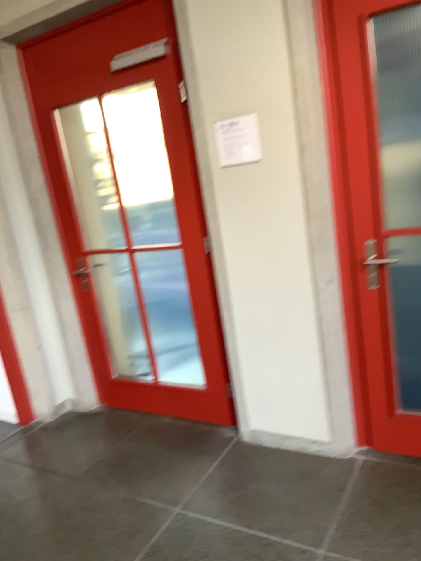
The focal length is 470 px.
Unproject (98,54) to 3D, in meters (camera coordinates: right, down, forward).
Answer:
(-0.61, -1.23, 2.57)

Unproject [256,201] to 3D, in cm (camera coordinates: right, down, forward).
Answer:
(22, -38, 225)

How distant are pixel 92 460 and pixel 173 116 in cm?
194

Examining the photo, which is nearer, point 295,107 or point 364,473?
point 295,107

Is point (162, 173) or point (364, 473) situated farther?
point (162, 173)

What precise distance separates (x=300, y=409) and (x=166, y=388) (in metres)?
0.92

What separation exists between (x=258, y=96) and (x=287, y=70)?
0.17 m

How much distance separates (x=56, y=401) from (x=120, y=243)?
4.05 ft

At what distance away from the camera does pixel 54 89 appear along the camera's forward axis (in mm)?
2760

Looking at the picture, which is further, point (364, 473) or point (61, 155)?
point (61, 155)

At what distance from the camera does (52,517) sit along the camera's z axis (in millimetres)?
2271

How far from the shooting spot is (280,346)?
241 centimetres

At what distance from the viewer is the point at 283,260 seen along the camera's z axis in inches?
89.5

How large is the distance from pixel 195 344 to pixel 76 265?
965 mm

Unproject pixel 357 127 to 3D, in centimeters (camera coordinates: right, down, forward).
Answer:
(62, -64, 198)

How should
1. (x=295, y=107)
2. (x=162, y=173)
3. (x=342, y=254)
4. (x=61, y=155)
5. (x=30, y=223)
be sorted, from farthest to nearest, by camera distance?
(x=30, y=223) → (x=61, y=155) → (x=162, y=173) → (x=342, y=254) → (x=295, y=107)

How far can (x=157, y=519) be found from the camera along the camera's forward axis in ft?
7.01

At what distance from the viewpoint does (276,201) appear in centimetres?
221

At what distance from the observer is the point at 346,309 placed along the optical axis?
7.25ft

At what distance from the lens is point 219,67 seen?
2155mm

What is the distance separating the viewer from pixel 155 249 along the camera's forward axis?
271 cm

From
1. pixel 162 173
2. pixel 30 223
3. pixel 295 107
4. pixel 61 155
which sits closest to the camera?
pixel 295 107

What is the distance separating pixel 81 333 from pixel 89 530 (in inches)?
51.6
